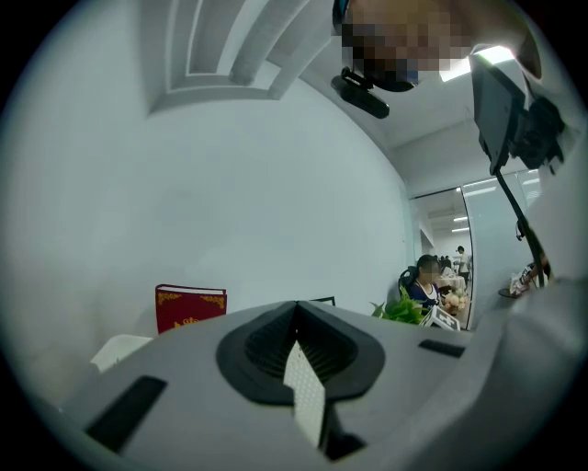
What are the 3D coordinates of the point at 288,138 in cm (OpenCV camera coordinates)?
(-3.1, -48.4, 61.1)

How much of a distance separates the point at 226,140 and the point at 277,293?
2.029 feet

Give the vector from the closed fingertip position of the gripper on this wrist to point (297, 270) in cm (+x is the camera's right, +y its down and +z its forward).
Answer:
(0.1, 9.5, 44.7)

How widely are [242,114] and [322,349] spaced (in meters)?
0.773

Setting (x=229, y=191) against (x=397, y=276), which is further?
(x=397, y=276)

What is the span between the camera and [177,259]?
32.8 centimetres

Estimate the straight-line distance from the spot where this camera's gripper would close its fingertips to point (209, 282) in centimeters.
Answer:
38.7

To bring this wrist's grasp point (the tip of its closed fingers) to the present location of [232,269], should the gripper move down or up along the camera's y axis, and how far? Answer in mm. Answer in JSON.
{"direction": "down", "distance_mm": 57}

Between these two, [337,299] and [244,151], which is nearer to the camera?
[244,151]

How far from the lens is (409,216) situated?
1907 mm

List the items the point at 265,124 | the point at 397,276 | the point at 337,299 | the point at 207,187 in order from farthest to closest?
the point at 397,276 > the point at 337,299 > the point at 265,124 > the point at 207,187

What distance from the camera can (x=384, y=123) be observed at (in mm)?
1835

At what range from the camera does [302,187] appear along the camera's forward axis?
24.52 inches

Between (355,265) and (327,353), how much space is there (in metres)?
0.824

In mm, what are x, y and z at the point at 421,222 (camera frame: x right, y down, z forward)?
(2755, -281, 2400)

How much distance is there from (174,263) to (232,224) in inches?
8.53

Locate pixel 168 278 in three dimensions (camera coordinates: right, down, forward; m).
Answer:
(-0.363, 0.124, 0.305)

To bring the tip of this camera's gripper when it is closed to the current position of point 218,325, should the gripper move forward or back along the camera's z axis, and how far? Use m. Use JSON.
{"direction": "back", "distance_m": 0.043}

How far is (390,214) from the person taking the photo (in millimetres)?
1291

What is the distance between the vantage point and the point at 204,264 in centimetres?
37.1

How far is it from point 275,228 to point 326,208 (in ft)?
1.052

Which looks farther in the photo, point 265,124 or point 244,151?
point 265,124

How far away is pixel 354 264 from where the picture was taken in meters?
0.799

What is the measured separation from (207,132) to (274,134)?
29.8cm

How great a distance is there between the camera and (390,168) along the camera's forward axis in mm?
1611

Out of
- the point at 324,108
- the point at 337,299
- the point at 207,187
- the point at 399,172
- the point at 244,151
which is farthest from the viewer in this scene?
the point at 399,172

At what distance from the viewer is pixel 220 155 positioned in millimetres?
424
